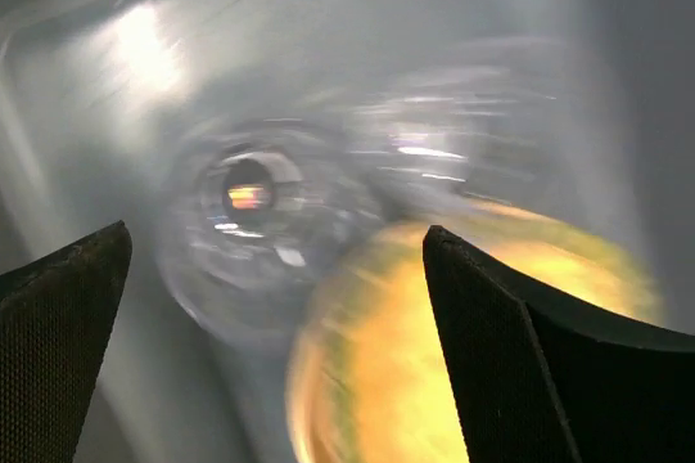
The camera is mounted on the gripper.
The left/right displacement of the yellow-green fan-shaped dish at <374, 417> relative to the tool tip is 4.9 centimeters right.
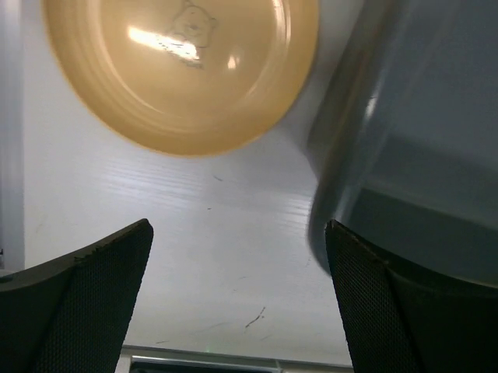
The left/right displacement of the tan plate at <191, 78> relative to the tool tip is 4.4 centimeters left.
